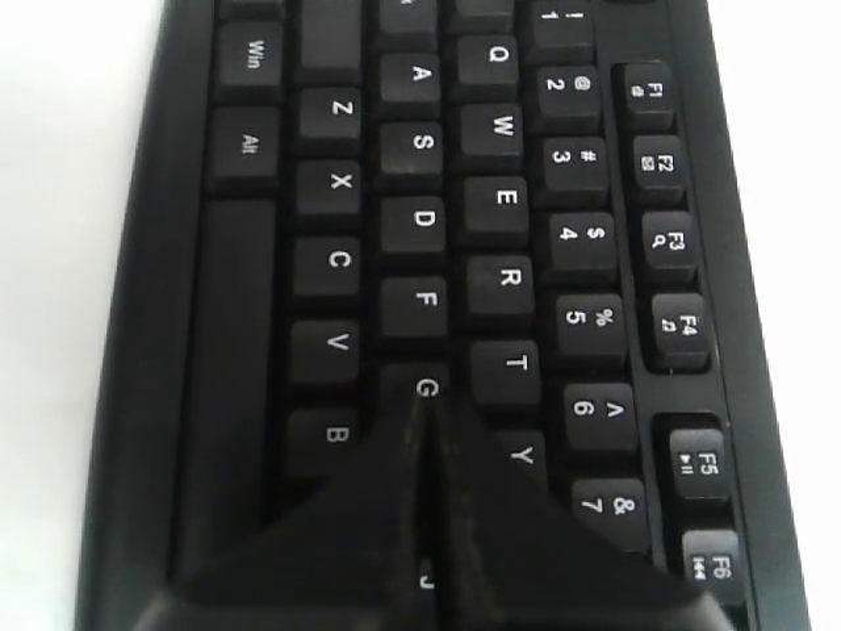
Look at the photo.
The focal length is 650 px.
Is the key located at (243, 164) less broad than 0.037 meters?
[A] No [B] Yes
B
Could you check if the keyboard located at (425, 197) is to the left or right of the key located at (243, 164) in this image?
[A] left [B] right
B
